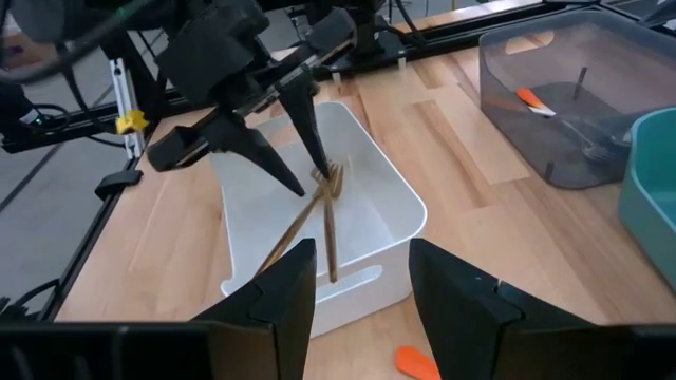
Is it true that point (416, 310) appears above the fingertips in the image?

no

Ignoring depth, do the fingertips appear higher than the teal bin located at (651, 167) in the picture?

no

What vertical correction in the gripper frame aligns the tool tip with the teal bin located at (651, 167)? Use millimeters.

21 down

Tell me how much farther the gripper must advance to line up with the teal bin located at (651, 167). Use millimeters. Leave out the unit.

166

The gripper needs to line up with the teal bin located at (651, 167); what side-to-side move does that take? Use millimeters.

241 right

